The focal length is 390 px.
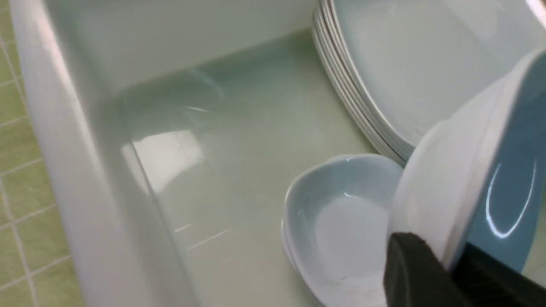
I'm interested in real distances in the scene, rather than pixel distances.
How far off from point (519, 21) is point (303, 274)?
0.333 metres

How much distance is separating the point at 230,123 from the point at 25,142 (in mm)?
191

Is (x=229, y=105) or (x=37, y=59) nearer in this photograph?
(x=37, y=59)

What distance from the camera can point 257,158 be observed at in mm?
377

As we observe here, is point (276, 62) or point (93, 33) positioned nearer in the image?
point (93, 33)

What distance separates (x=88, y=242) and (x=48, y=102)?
0.300 ft

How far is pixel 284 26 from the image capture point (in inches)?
17.15

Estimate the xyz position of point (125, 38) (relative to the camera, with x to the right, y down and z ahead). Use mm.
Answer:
(-142, -112, 354)

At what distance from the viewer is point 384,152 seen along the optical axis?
353 mm

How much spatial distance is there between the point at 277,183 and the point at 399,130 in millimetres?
121

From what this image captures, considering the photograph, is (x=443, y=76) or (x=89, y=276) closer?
(x=89, y=276)

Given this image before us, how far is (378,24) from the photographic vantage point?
0.377 meters

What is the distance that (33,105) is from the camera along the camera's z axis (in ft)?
0.751

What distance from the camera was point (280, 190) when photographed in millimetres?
366

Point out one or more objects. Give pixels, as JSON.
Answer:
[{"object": "small white dish", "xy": [448, 179]}]

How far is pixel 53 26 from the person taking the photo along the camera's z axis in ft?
0.862

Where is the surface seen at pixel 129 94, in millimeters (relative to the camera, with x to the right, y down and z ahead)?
(-153, -67, 391)

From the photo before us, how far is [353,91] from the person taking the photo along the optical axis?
13.99 inches
